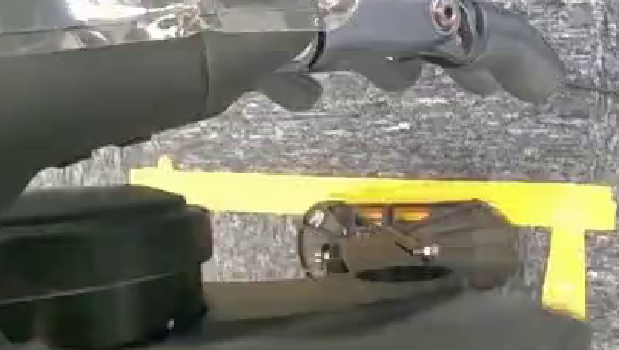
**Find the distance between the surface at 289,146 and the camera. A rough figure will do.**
0.60 m from the camera.

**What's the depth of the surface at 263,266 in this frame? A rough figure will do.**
Somewhere near 0.62 m.

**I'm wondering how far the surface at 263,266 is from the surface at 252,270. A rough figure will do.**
About 0.02 m, straight-line.

